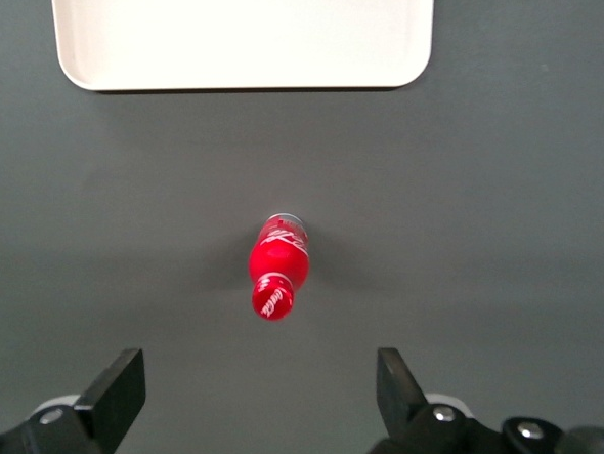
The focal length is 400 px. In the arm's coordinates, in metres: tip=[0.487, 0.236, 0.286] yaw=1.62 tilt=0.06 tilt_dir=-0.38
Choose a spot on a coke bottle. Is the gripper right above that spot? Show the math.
Coke bottle: at (278, 266)
Where the gripper would land: (275, 245)
Gap right in the picture: about 0.003 m
Gap up in the picture: about -0.011 m
Picture right, in the arm's axes = (cos(yaw), sin(yaw)) = (cos(1.62), sin(1.62)) = (-0.049, 0.999)
Picture up, in the arm's axes = (-sin(yaw), cos(yaw)) = (-0.999, -0.049)
Move = gap right * picture right + gap up * picture up = 0.003 * (-0.049, 0.999) + (-0.011) * (-0.999, -0.049) = (0.011, 0.004) m
Goal = tip + move = (0.487, 0.236) + (0.011, 0.004) = (0.498, 0.240) m
Distance to move = sqrt(0.011^2 + 0.004^2) = 0.012 m
Lined up (within 0.02 m)? 0.012 < 0.02, so yes
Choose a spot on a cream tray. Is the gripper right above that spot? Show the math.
Cream tray: at (243, 30)
Where the gripper would land: (275, 245)
Gap right in the picture: about -0.033 m
Gap up in the picture: about 0.200 m
Picture right, in the arm's axes = (cos(yaw), sin(yaw)) = (cos(1.62), sin(1.62)) = (-0.049, 0.999)
Picture up, in the arm's axes = (-sin(yaw), cos(yaw)) = (-0.999, -0.049)
Move = gap right * picture right + gap up * picture up = -0.033 * (-0.049, 0.999) + 0.200 * (-0.999, -0.049) = (-0.198, -0.043) m
Goal = tip + move = (0.487, 0.236) + (-0.198, -0.043) = (0.289, 0.193) m
Distance to move = sqrt((-0.198)^2 + (-0.043)^2) = 0.203 m
Lined up (within 0.02 m)? 0.203 >= 0.02, so no
